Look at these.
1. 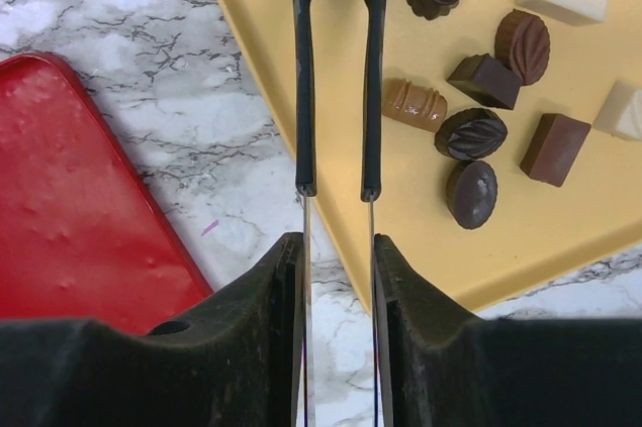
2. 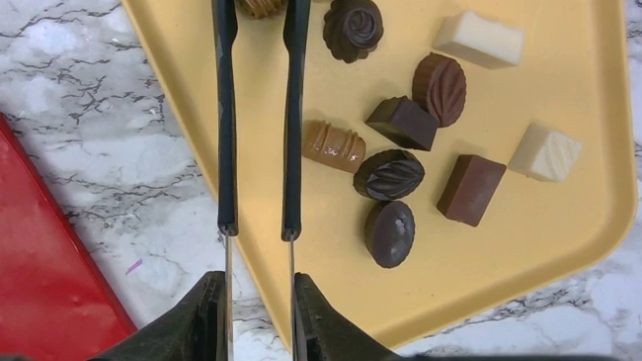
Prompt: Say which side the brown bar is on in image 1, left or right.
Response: right

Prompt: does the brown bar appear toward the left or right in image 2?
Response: right

